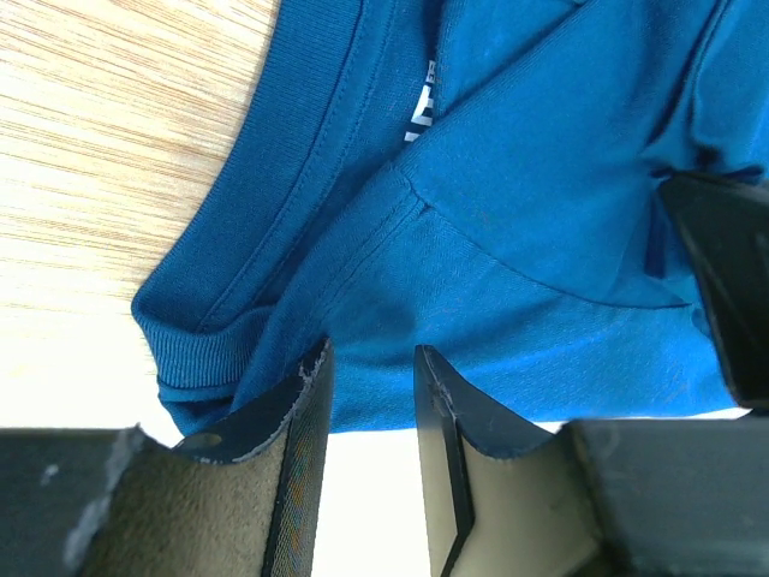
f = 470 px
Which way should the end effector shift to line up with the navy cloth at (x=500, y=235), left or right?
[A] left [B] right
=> [B] right
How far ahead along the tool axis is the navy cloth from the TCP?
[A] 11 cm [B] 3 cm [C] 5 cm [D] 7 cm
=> [B] 3 cm
